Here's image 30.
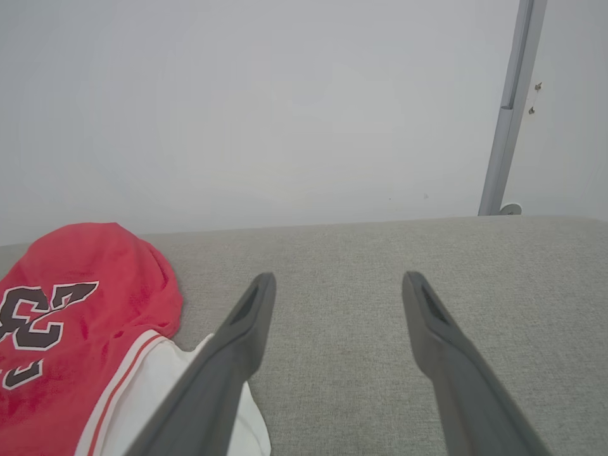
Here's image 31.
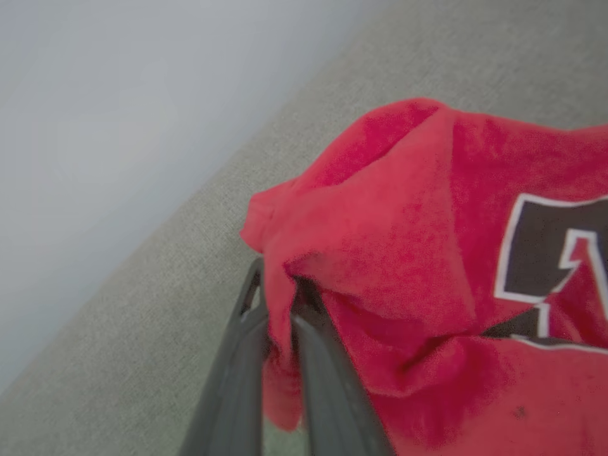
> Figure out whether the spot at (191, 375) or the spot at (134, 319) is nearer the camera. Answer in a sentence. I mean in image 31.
Looking at the spot at (134, 319) and the spot at (191, 375), what sits nearer the lens is the spot at (191, 375).
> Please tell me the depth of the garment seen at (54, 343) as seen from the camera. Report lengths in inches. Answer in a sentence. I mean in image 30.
The distance from the camera to the garment seen at (54, 343) is 11.2 in.
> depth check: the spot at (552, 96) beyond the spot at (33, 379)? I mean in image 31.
nope
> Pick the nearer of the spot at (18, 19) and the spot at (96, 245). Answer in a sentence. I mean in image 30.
Looking at the spot at (18, 19) and the spot at (96, 245), the camera sits closer to the spot at (96, 245).
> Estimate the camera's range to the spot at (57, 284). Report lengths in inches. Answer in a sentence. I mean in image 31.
From the lens, the spot at (57, 284) is about 12.6 in away.
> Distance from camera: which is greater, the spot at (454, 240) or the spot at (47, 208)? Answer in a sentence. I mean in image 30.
Of the spot at (454, 240) and the spot at (47, 208), the one with the larger depth is the spot at (47, 208).
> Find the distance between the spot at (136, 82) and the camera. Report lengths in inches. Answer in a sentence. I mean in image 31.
From where the picture was taken, the spot at (136, 82) is about 9.7 in away.
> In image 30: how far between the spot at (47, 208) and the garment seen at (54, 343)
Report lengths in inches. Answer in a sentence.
Measured in 3D, the distance from the spot at (47, 208) to the garment seen at (54, 343) is 18.5 in.
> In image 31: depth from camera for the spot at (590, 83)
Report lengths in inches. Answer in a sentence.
Looking through the camera, the spot at (590, 83) is about 7.2 in away.
